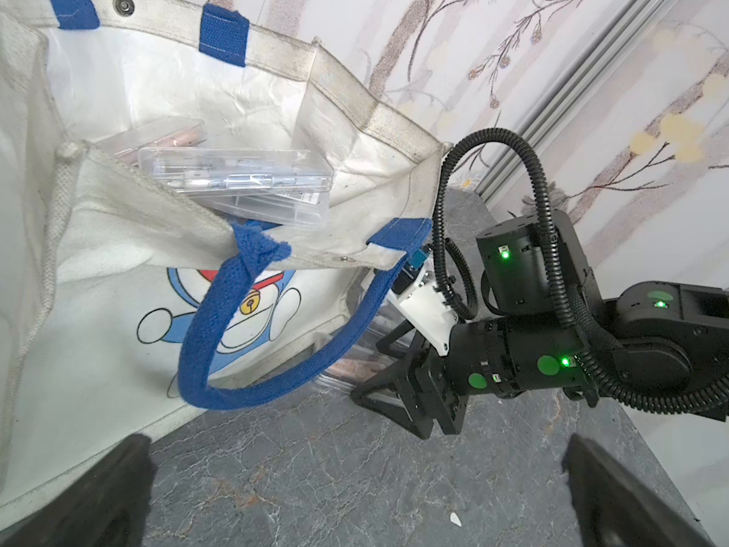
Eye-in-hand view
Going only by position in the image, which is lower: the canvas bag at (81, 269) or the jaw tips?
the jaw tips
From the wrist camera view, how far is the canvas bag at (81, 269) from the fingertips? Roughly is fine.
139 mm
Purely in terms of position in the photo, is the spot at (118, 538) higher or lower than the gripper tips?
lower
